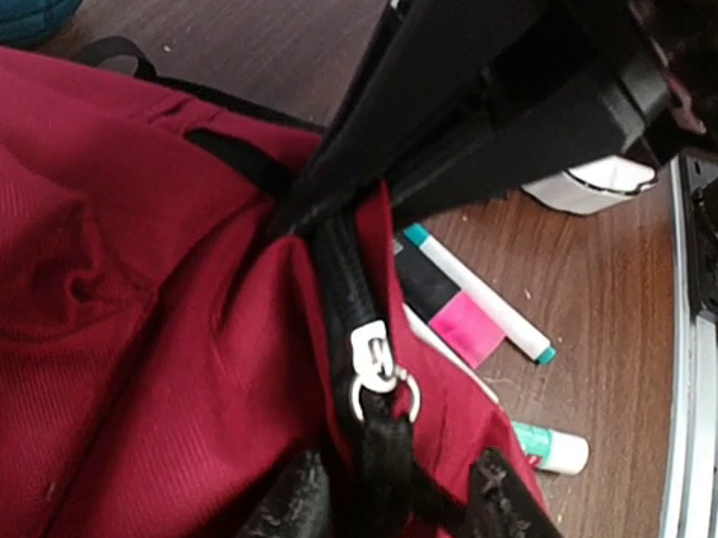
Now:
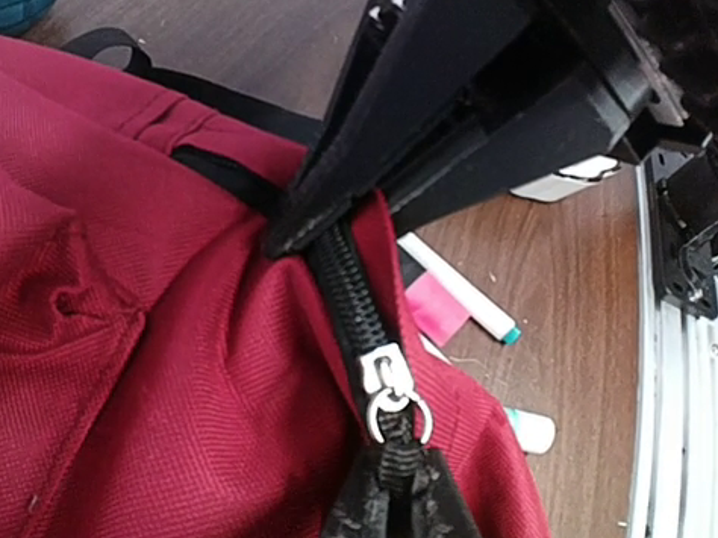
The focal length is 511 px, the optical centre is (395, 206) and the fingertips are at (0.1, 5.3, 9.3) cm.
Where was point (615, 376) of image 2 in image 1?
[649, 395]
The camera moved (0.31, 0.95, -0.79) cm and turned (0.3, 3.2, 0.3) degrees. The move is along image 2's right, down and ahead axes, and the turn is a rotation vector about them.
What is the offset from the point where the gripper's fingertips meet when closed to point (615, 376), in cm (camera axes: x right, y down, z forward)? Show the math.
Same point in image 1: (649, 395)
Lens distortion: too large to triangulate
Depth ≈ 28.6 cm
Right of the camera ≈ 13.7 cm
Down from the camera ≈ 10.5 cm
From the fingertips = (right, down, depth) − fingertips = (13.7, 10.5, 28.6) − (0.1, 5.3, 9.3) = (13.6, 5.2, 19.3) cm
Would closing now pinch that exact spot? no
